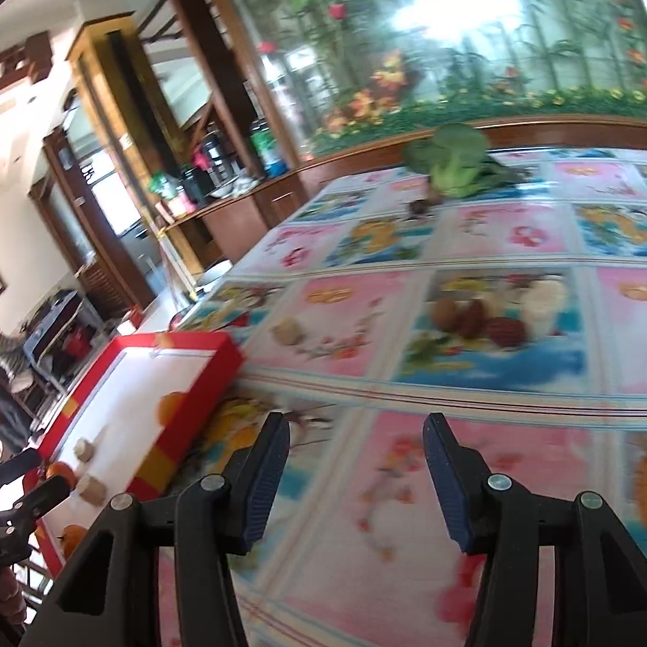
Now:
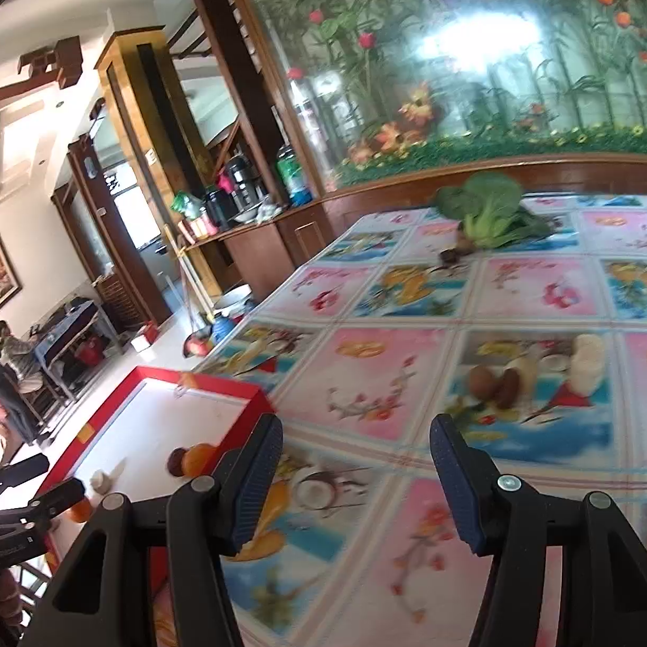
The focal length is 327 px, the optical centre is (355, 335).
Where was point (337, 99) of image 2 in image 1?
[311, 72]
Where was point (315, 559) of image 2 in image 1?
[280, 499]
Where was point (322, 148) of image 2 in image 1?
[297, 121]
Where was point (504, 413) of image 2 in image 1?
[470, 344]
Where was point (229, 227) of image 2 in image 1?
[206, 204]
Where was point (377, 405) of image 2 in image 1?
[344, 345]
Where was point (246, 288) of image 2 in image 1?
[228, 263]
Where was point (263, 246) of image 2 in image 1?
[241, 220]
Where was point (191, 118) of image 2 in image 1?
[164, 101]
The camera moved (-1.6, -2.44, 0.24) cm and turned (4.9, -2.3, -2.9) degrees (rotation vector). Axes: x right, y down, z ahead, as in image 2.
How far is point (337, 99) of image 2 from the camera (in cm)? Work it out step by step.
Match in image 1: (311, 72)
Lens distortion: too large to triangulate
Estimated depth ≈ 111.5 cm
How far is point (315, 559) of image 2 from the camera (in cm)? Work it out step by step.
Match in image 1: (280, 499)
Lens distortion: too large to triangulate
Estimated depth ≈ 15.0 cm
